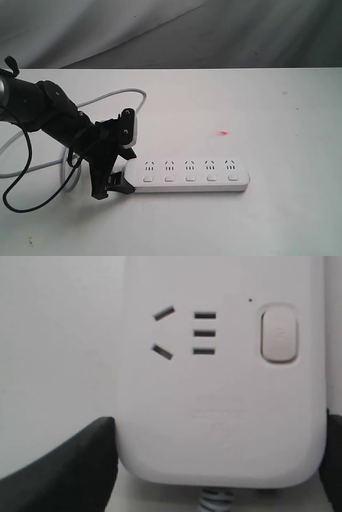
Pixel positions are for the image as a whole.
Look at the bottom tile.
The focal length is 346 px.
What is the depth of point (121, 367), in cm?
11.7
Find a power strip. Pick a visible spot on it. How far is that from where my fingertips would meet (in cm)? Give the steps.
Where the fingertips would meet: pixel (221, 455), depth: about 12.0 cm
Power strip: pixel (218, 386), depth: about 11.2 cm
Forward = object depth - fingertip depth = 11.2 - 12.0 = -0.8 cm
Right of the fingertips: about -0.1 cm
Down from the fingertips: about -2.4 cm
Total distance = sqrt(forward^2 + right^2 + down^2) = sqrt((-0.8)^2 + (-0.1)^2 + (-2.4)^2) = 2.5 cm
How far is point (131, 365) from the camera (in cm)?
11.6
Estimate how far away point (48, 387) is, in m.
0.147
